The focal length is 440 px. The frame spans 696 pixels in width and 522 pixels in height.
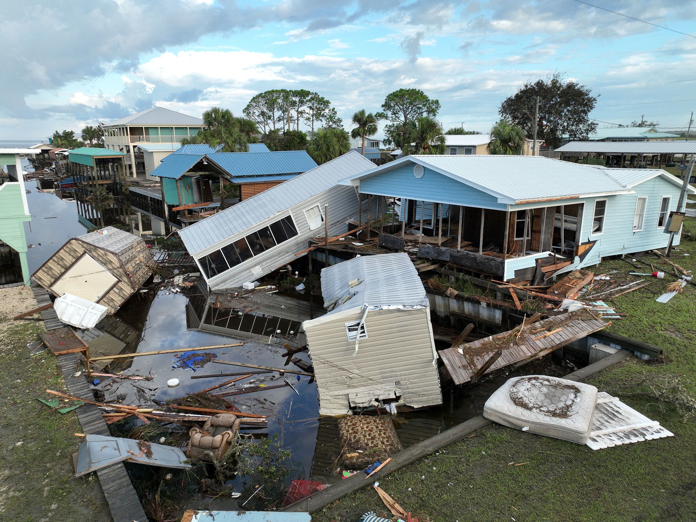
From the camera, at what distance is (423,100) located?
63.6 m

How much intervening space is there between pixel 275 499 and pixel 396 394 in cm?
382

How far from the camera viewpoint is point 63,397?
972 centimetres

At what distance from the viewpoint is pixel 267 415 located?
1099 centimetres

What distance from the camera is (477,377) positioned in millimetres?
10914

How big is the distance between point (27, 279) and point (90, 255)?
3.19 m

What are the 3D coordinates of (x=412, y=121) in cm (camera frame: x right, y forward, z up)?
(436, 3020, 947)

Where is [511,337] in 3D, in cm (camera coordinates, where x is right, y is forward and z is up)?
(426, 1159, -198)

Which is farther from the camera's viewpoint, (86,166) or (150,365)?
(86,166)

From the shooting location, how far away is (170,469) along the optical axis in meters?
8.25

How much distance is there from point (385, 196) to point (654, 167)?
42.8 metres

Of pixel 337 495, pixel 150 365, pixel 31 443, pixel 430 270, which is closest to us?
pixel 337 495

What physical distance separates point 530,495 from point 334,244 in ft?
48.5

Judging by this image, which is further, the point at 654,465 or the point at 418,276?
the point at 418,276

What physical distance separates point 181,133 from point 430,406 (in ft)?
201

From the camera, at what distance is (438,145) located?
31375 mm

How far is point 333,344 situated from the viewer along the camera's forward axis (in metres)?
10.2

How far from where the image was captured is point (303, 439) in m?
10.1

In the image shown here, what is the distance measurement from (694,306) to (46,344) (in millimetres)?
18970

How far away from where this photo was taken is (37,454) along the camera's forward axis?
26.4ft

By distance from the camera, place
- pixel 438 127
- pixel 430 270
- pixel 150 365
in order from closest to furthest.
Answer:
pixel 150 365 < pixel 430 270 < pixel 438 127

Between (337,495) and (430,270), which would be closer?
(337,495)

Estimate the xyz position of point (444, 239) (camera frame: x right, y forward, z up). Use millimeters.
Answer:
(4042, 18578, 884)
